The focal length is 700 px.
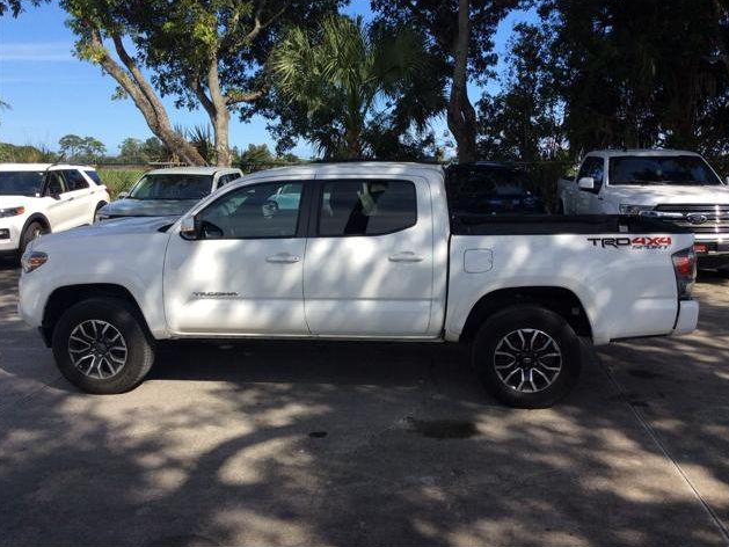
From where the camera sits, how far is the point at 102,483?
13.6ft

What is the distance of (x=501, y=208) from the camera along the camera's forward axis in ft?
35.9

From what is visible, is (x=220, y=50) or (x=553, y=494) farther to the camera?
(x=220, y=50)

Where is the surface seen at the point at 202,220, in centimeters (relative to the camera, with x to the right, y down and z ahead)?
(-128, -42, 553)

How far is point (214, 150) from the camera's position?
1925cm

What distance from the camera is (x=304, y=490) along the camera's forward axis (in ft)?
13.2

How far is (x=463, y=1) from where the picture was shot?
16.0m

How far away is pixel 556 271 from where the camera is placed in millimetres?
5082

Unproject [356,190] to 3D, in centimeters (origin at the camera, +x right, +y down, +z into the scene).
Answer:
(-6, -65, 551)

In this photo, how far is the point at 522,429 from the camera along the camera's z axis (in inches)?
195

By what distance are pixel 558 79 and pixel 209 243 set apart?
13604 mm

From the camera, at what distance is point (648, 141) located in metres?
17.7

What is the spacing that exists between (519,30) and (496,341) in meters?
15.3

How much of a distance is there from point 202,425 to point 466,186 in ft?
25.1

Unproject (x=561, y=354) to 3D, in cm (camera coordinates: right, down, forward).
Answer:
(146, 60, 518)

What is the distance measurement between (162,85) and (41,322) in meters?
16.1

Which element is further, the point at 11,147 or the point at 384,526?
the point at 11,147

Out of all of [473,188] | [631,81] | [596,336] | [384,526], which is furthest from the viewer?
[631,81]

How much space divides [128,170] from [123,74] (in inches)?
294

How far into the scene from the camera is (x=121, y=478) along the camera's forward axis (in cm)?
422

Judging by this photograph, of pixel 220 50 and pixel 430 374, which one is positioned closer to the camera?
pixel 430 374

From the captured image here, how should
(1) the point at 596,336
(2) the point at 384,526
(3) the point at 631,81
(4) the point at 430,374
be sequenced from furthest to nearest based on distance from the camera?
(3) the point at 631,81
(4) the point at 430,374
(1) the point at 596,336
(2) the point at 384,526

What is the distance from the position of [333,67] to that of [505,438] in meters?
11.9
